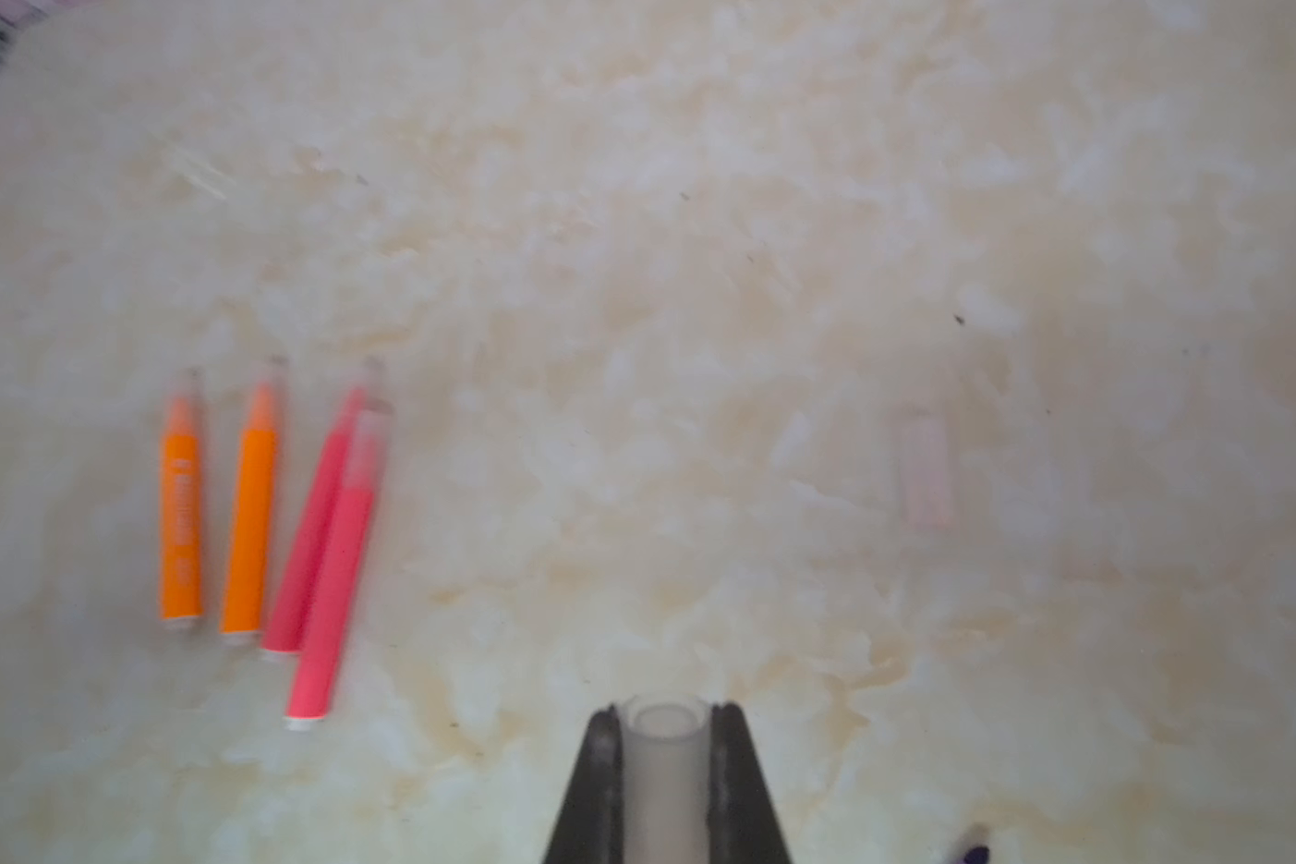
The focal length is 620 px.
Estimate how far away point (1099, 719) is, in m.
0.19
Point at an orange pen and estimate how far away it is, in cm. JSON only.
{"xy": [242, 603], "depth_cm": 29.6}
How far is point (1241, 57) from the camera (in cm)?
23.3
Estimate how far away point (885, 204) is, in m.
0.26
